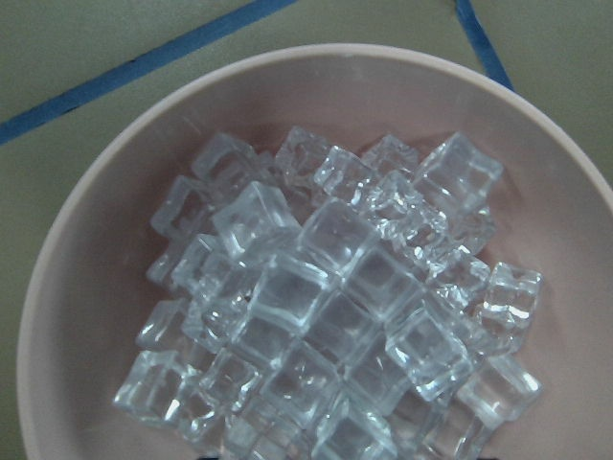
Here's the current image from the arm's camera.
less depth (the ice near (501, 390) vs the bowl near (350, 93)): The bowl
